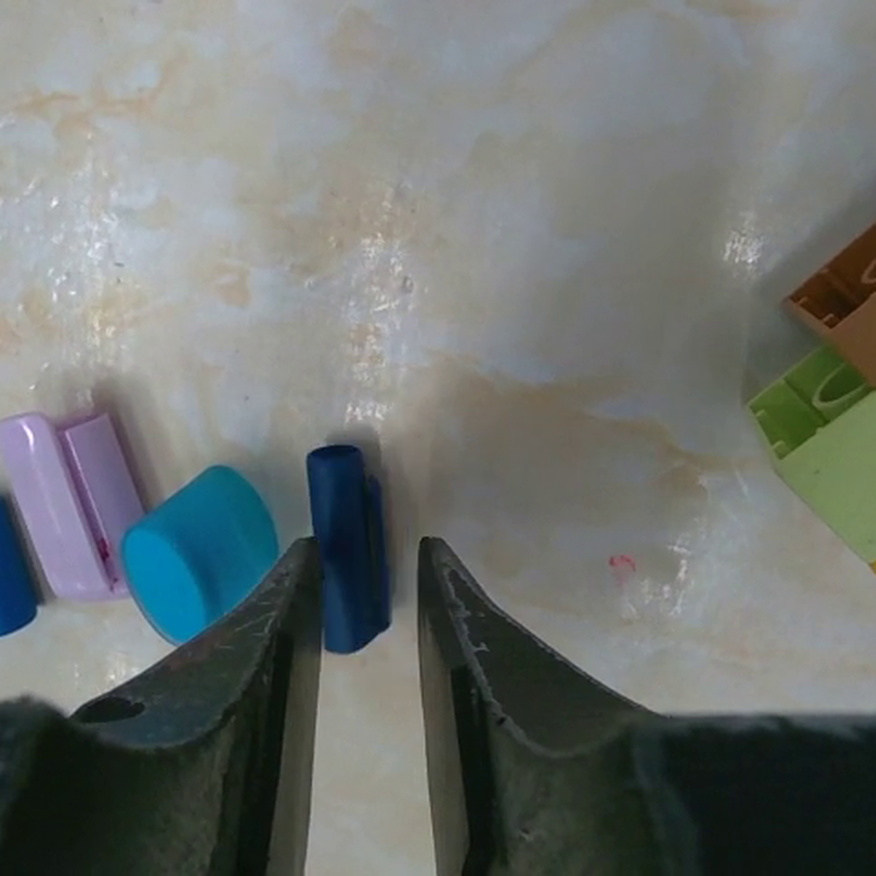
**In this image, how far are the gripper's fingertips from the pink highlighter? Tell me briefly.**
The pink highlighter is located 6.4 cm from the end effector's fingertips.

